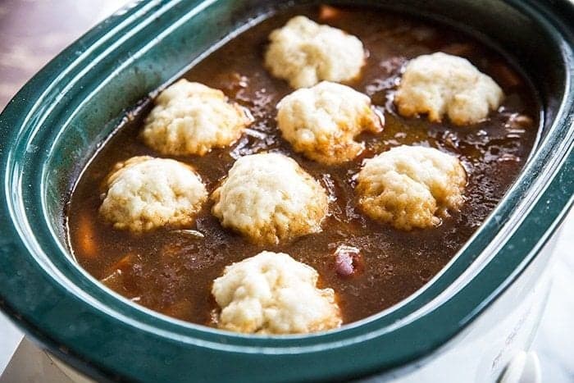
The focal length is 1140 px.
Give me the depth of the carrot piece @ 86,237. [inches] 23.4 inches
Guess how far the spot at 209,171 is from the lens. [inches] 24.6 inches
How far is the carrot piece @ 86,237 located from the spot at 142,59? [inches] 4.8 inches
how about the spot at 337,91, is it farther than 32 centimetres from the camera yep
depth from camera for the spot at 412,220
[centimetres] 58.6 centimetres
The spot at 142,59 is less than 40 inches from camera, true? yep
